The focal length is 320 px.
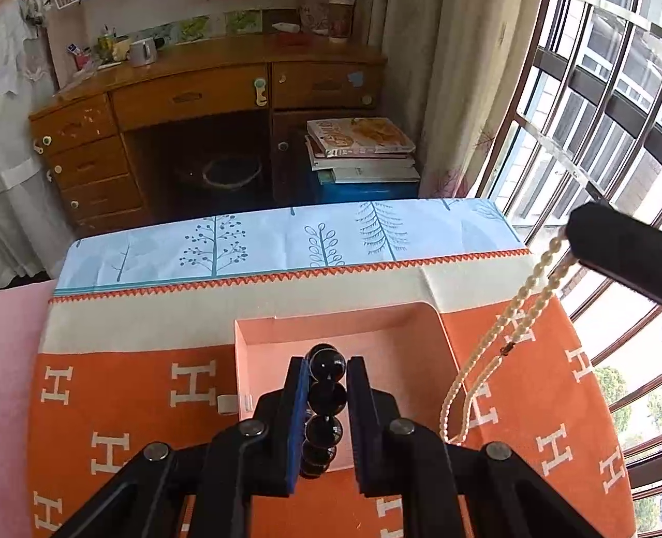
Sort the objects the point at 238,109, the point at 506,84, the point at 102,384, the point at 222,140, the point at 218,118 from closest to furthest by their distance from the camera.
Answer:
the point at 102,384
the point at 506,84
the point at 238,109
the point at 218,118
the point at 222,140

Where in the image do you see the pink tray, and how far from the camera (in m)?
(337, 329), 0.331 m

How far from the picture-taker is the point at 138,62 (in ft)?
2.929

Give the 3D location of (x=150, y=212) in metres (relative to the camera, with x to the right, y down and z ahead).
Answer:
(-0.811, -0.264, 1.260)

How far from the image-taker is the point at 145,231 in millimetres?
431

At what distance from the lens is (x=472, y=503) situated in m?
0.058

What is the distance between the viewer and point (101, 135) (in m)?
0.906

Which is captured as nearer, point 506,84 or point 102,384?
point 102,384

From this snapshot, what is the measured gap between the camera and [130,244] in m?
0.413

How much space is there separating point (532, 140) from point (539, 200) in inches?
7.42

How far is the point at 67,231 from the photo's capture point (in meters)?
1.169

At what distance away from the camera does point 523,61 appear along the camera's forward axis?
47.8 cm

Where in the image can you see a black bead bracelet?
(322, 415)

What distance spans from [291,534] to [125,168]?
4.369 ft

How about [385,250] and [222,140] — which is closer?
[385,250]

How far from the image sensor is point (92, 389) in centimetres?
27.1

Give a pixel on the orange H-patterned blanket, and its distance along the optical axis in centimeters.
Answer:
(119, 420), 25.7 centimeters

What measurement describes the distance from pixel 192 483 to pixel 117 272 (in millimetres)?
419

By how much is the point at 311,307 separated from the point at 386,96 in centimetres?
108.3

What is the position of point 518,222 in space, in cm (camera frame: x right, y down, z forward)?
(62.6, -15.9, 92.4)

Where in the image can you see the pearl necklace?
[518,300]

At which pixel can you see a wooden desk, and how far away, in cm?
(202, 104), 97.5 cm
